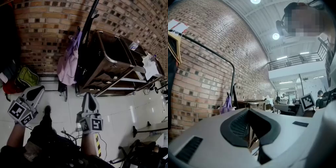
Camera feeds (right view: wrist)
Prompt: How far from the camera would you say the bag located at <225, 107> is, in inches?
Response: 18.5 in.

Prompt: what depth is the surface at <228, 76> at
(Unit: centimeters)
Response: 79.1 cm.

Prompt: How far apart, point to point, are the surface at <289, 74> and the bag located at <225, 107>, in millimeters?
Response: 4043 mm.

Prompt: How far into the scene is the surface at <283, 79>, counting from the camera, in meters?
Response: 3.638 m.

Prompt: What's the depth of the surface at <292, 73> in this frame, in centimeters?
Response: 295.6 cm.

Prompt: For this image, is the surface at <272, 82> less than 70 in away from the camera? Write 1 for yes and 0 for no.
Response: 0

